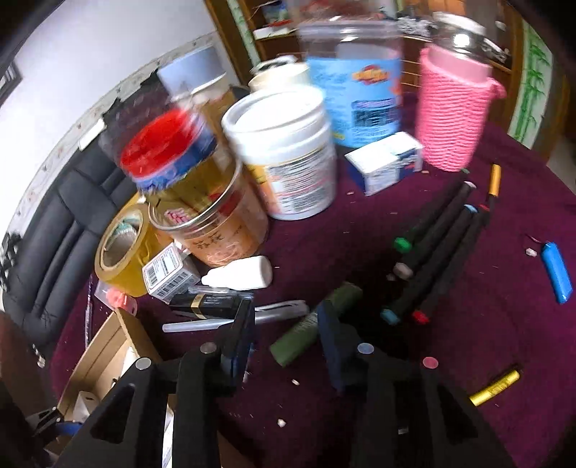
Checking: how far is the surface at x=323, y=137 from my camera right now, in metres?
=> 0.144
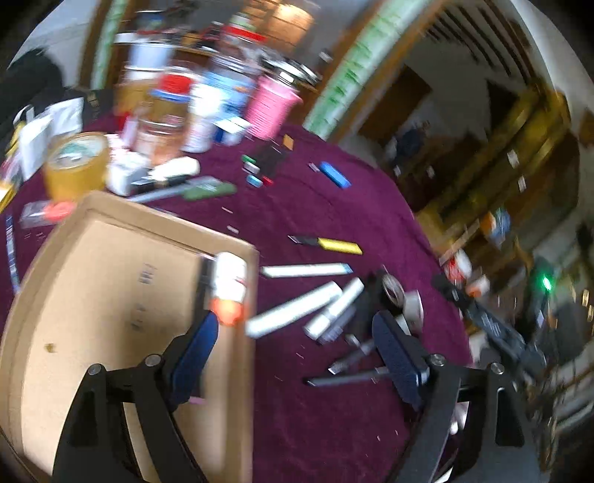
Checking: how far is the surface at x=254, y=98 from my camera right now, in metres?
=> 0.409
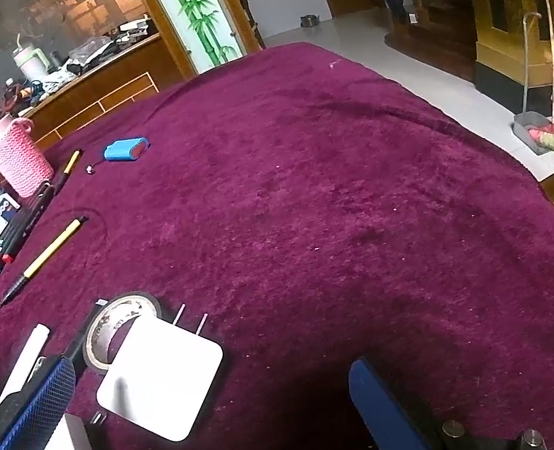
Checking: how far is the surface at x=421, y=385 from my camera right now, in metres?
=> 0.123
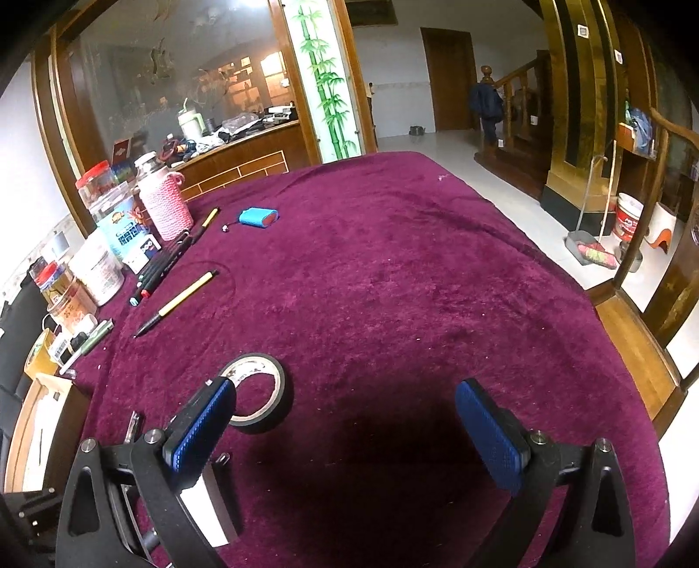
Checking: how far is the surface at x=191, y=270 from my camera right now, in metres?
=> 0.339
